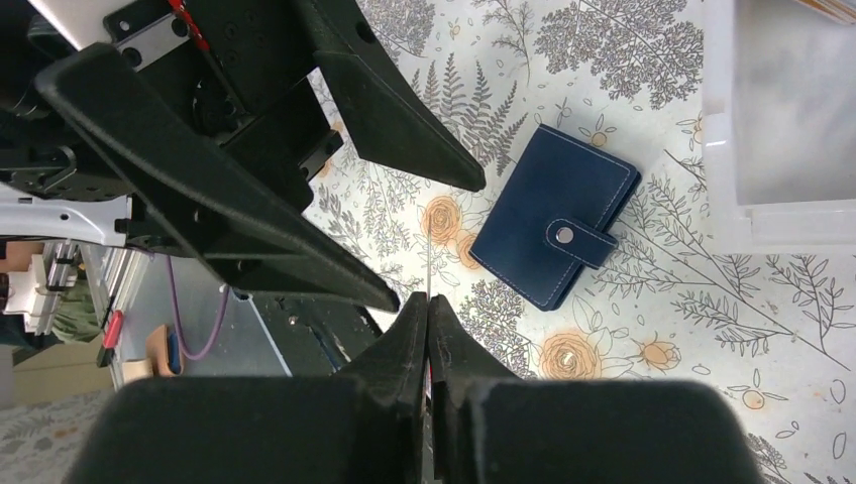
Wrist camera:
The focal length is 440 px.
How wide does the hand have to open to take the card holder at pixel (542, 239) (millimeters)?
82 mm.
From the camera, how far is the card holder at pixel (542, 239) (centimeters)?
28.1 cm.
